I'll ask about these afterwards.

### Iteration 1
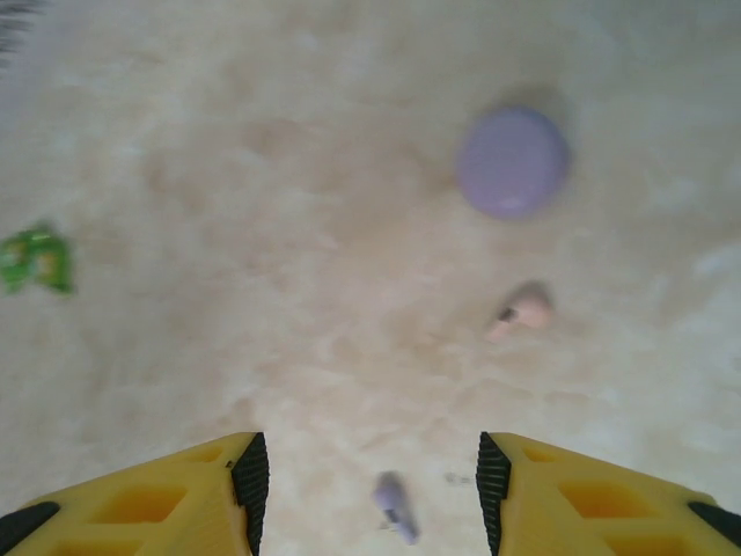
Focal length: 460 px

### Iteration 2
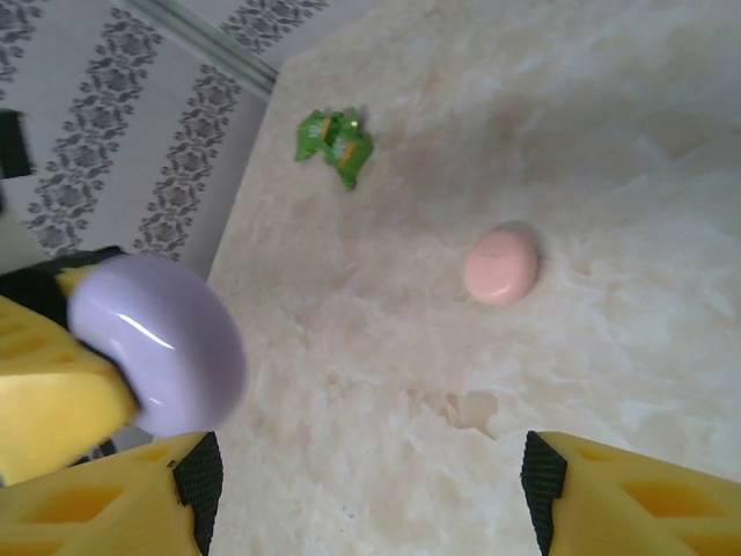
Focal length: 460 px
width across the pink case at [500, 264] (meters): 0.048
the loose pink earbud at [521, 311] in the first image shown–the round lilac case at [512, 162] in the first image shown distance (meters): 0.068
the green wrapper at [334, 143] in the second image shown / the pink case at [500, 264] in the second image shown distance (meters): 0.280
